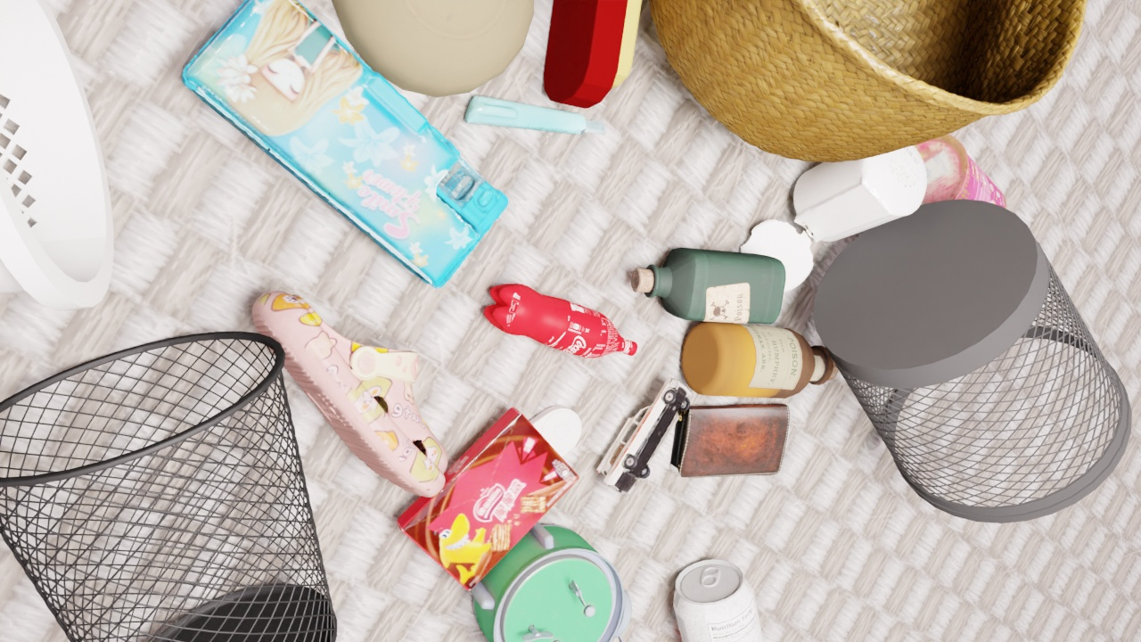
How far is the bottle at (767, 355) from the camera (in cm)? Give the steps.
Edges: (679, 358), (834, 364)
Actual span across the line of sight ≈ 14.6 cm
Apparent span = √((834 − 679)² + (364 − 358)²) = 155 px
Focal length ≈ 820 px
Depth = focal length × actual span ÷ apparent span = 820 × 14.6 ÷ 155 = 77.2 cm
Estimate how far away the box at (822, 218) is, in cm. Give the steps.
Edges: (747, 253), (915, 146)
Actual span across the line of sight ≈ 18.2 cm
Apparent span = √((915 − 747)² + (253 − 146)²) = 199 px
Depth = focal length × actual span ÷ apparent span = 820 × 18.2 ÷ 199 = 75.0 cm
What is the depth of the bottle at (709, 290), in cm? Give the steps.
Edges: (632, 278), (785, 291)
Actual span across the line of sight ≈ 13.5 cm
Apparent span = √((785 − 632)² + (291 − 278)²) = 154 px
Depth = focal length × actual span ÷ apparent span = 820 × 13.5 ÷ 154 = 71.9 cm
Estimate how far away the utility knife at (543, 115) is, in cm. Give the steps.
Edges: (466, 108), (604, 123)
Actual span across the line of sight ≈ 11.2 cm
Apparent span = √((604 − 466)² + (123 − 108)²) = 139 px
Depth = focal length × actual span ÷ apparent span = 820 × 11.2 ÷ 139 = 66.1 cm
